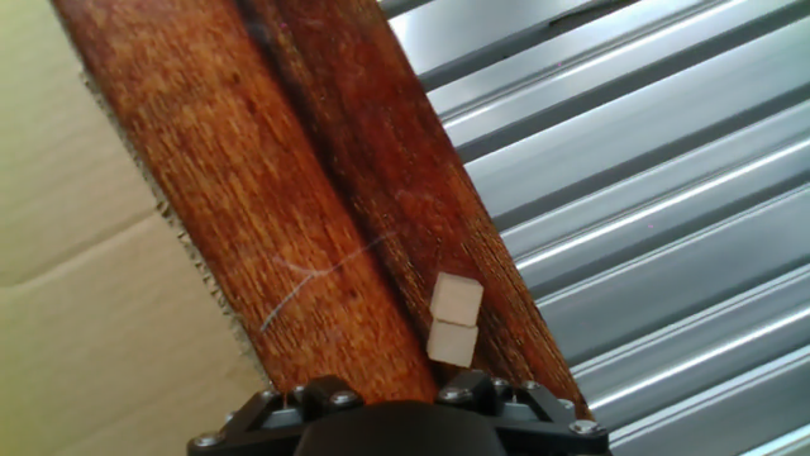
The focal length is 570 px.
Of the two sideways gaps around the cardboard @ x=128, y=374, is the gap to the left border the smaller one?

yes

If air were blown at the cardboard @ x=128, y=374 from the photo's middle outward, which way would the cardboard @ x=128, y=374 be pushed, left or right?

left

